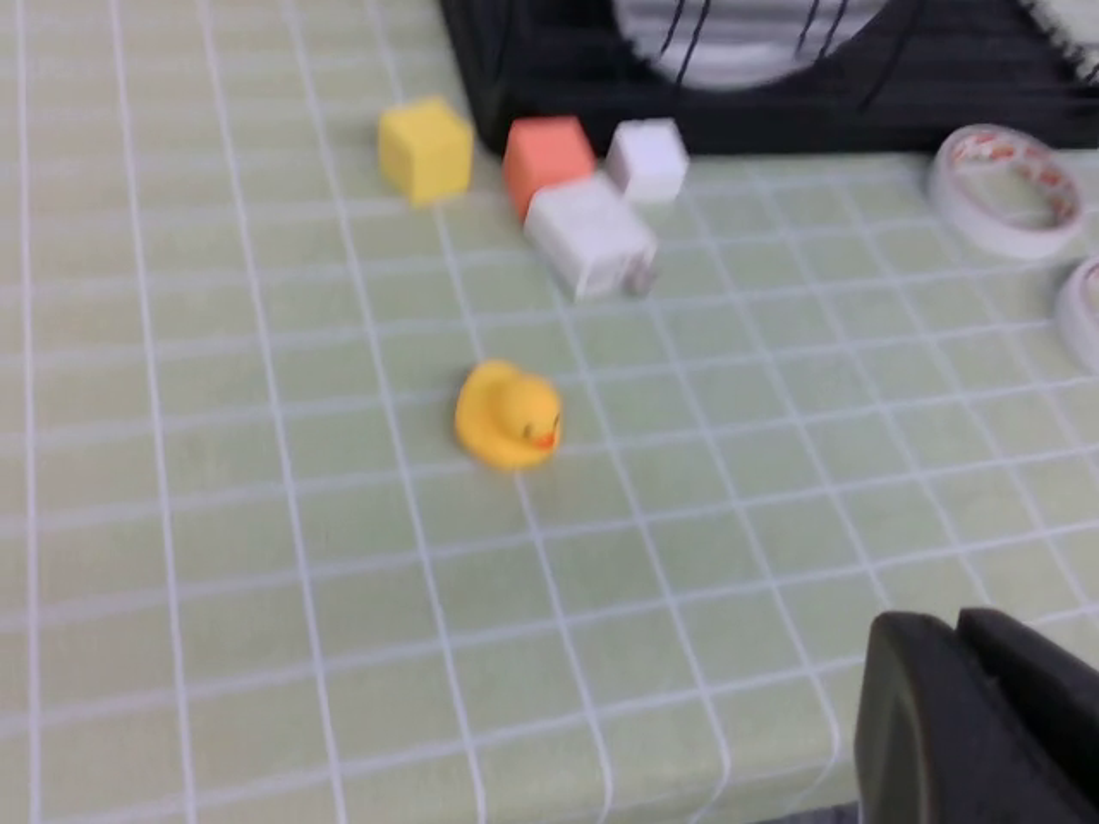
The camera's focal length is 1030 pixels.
If the yellow cube @ (x=425, y=145) rolls and bumps the small white cube @ (x=646, y=158), does the small white cube @ (x=646, y=158) get pushed left or right as the camera sees it? -> right
Compared with the small white cube @ (x=646, y=158), which side edge of the frame is the yellow cube @ (x=425, y=145) closer to, left or right? -> left
To crop the yellow rubber duck out of the photo while keeping the orange cube @ (x=546, y=153), which edge should you trim from: bottom or top? -> bottom
